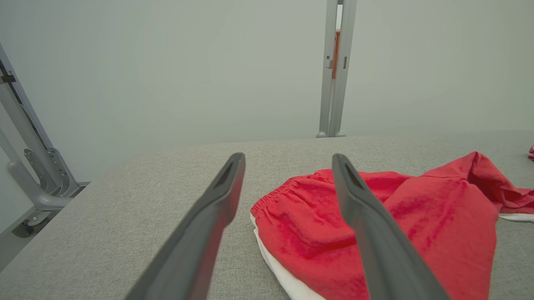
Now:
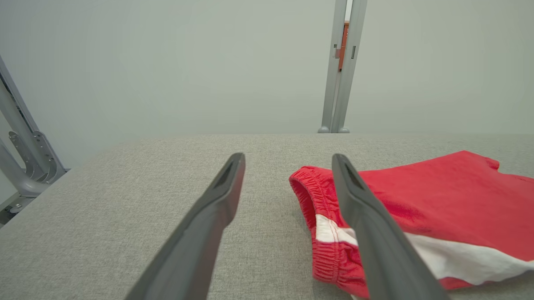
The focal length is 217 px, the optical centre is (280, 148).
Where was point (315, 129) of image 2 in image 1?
[313, 134]
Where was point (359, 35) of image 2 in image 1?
[350, 43]
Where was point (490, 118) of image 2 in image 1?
[477, 117]
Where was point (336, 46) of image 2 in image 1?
[329, 57]
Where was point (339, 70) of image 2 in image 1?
[333, 78]
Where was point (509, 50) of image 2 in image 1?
[489, 53]
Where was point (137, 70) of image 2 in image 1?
[146, 87]
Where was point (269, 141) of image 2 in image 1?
[271, 146]
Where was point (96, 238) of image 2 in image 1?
[130, 233]
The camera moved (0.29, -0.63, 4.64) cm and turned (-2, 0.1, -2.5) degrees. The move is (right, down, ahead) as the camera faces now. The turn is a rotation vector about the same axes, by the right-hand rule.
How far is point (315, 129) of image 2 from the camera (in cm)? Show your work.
Match in image 1: (313, 134)
Lens distortion: small
Without the rotation = (313, 134) rotated by (2, -0.1, 2.5) degrees = (313, 128)
Disparity in x = 313 − 315 = -2 px, too small to triangulate
Depth ≈ 75.6 cm
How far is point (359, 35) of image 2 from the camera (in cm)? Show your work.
Match in image 1: (350, 43)
Lens distortion: small
Without the rotation = (350, 43) rotated by (2, -0.1, 2.5) degrees = (356, 37)
Disparity in x = 356 − 359 = -3 px, too small to triangulate
Depth ≈ 60.0 cm
